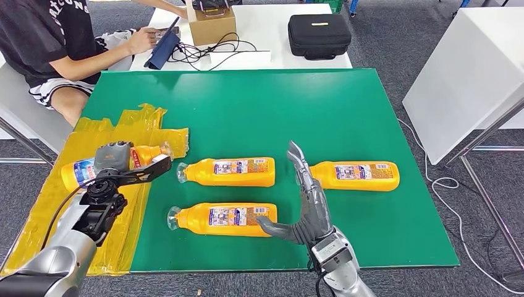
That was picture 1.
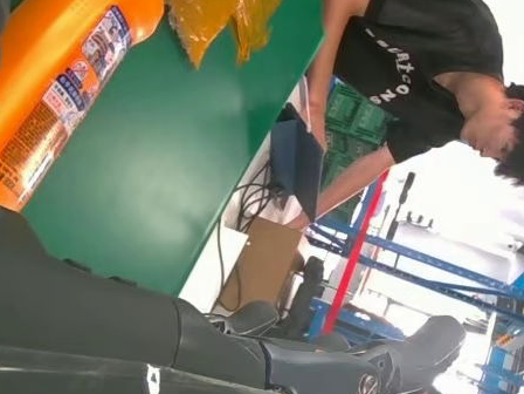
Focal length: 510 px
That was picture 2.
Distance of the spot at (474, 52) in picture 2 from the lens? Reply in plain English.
The z-distance from the camera to the spot at (474, 52) in picture 2 is 1.152 m.

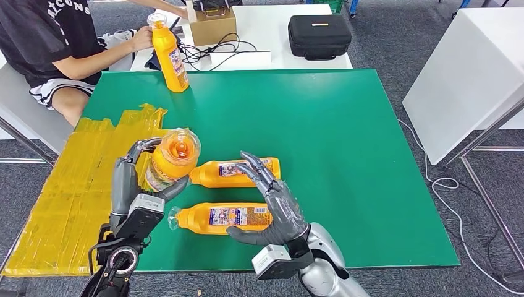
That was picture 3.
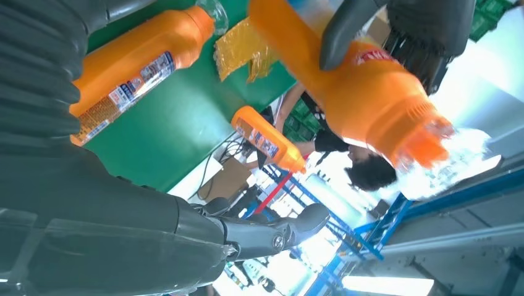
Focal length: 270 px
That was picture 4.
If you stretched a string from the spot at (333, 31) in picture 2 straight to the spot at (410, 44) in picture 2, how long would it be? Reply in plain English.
In the real scene, the spot at (333, 31) in picture 2 and the spot at (410, 44) in picture 2 are separated by 0.192 m, point to point.

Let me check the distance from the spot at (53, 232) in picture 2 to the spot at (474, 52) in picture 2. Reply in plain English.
The 3D distance between the spot at (53, 232) in picture 2 and the spot at (474, 52) in picture 2 comes to 1.018 m.

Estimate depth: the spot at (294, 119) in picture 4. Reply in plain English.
Along the camera's viewing axis, the spot at (294, 119) in picture 4 is 3.061 m out.

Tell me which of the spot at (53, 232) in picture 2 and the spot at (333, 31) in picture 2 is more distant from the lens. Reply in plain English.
Of the spot at (53, 232) in picture 2 and the spot at (333, 31) in picture 2, the one farther from the camera is the spot at (333, 31) in picture 2.

